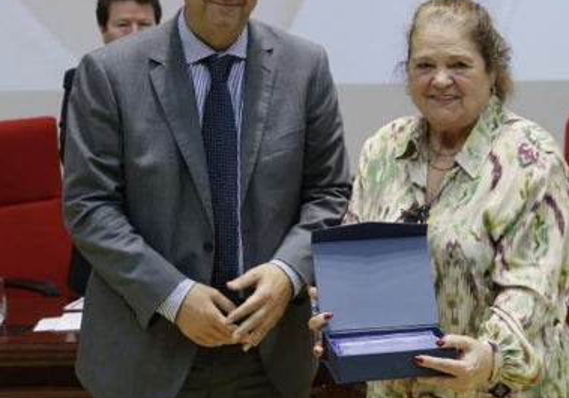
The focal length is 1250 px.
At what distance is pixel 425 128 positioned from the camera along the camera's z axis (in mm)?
1998

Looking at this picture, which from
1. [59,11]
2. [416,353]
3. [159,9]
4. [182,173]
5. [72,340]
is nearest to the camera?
[416,353]

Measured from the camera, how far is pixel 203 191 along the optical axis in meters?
2.11

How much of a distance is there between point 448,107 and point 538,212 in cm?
21

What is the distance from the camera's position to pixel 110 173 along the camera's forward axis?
2147 millimetres

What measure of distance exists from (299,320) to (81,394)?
867mm

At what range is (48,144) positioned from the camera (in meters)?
3.76

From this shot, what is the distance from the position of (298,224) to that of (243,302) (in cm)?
19

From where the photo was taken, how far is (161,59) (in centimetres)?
216

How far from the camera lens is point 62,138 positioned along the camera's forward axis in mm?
3715

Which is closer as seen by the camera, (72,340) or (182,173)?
(182,173)

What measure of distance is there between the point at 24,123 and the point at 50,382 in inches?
40.9

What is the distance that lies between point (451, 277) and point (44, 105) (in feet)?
10.1

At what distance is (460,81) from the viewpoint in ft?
6.17

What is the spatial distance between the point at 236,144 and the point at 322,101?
193 mm

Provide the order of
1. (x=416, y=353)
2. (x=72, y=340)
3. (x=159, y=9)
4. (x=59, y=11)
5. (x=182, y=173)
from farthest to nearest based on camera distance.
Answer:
(x=59, y=11), (x=159, y=9), (x=72, y=340), (x=182, y=173), (x=416, y=353)

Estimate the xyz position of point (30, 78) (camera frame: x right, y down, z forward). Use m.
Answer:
(-0.94, -0.45, 4.67)

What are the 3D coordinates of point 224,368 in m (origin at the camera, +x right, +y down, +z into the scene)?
(-0.10, 0.29, 2.15)

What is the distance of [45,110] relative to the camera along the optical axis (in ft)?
15.4

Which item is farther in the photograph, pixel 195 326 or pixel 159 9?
pixel 159 9

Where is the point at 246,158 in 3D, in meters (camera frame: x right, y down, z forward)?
(-0.06, -0.07, 2.14)

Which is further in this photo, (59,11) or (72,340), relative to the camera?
(59,11)

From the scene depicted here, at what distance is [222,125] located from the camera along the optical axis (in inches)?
84.9
